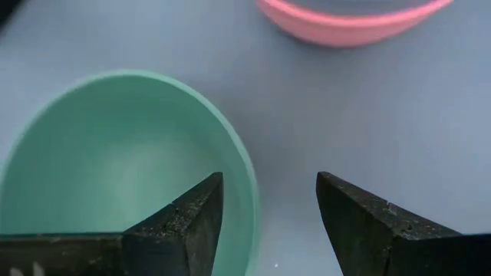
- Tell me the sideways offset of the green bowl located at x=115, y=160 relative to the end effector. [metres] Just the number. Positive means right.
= -0.104
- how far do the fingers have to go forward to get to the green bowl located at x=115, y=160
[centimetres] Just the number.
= 6.3
